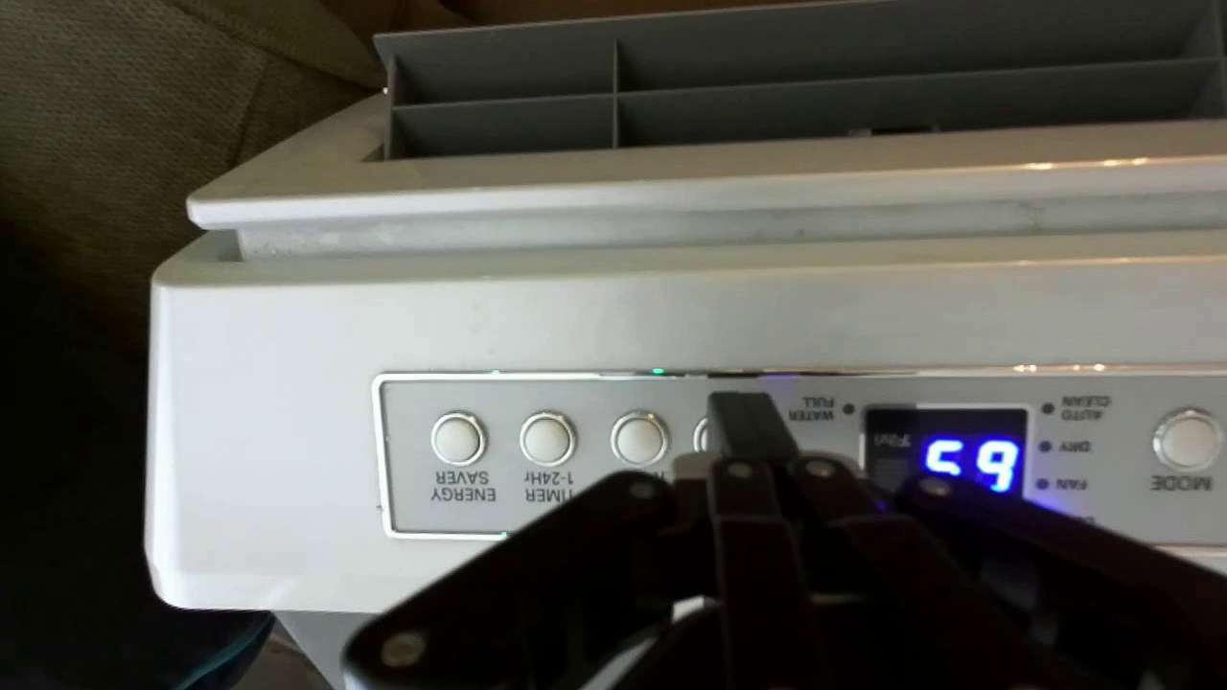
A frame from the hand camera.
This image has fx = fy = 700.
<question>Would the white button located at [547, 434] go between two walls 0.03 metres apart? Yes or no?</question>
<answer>Yes</answer>
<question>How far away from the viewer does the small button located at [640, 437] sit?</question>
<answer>About 0.192 metres</answer>
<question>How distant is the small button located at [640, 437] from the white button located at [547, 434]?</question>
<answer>About 0.026 metres</answer>
